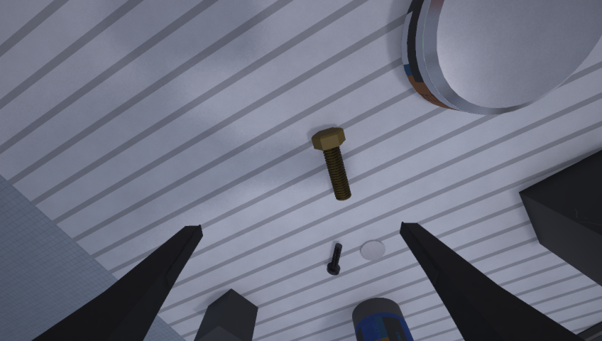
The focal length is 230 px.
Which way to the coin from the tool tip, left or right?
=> Right
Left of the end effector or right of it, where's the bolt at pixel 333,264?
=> Right
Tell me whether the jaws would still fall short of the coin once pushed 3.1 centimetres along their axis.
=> Yes
